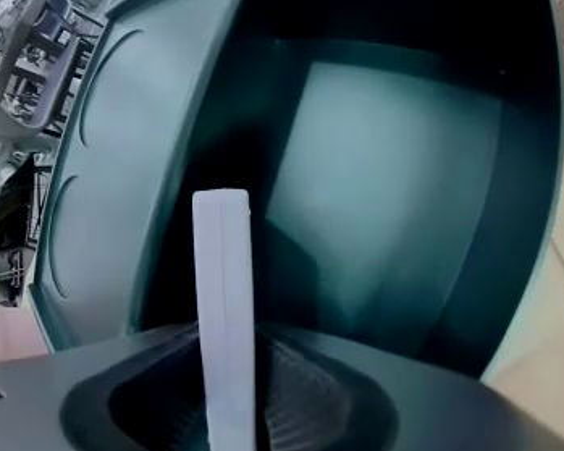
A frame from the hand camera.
Estimate the camera's range to the white remote at (223, 340). Give it in cm. Digits only.
7.9
Which of the spot at pixel (81, 317) and the spot at pixel (238, 314) is at the greater distance from the camera?
spot at pixel (81, 317)
Please estimate how far the white remote at (223, 340) lies from the spot at pixel (81, 317). Give it in cm. Digits only.
9.8
Tell me the distance from the viewpoint to the spot at pixel (218, 55). Give it in cm. Digits only.
8.2
Distance of the spot at pixel (92, 4) from the lens? Give it in cm. Digits only.
162.6
how far away is the spot at pixel (92, 4) from the spot at pixel (218, 55)
Give it in cm. Digits only.
364.5
Give the 3D distance separating the spot at pixel (228, 219) and the spot at pixel (5, 175). Give it in cm. Digits only.
169.4
The spot at pixel (238, 314) is how far from the spot at pixel (107, 65)? Give it in cm. Digits only.
17.5
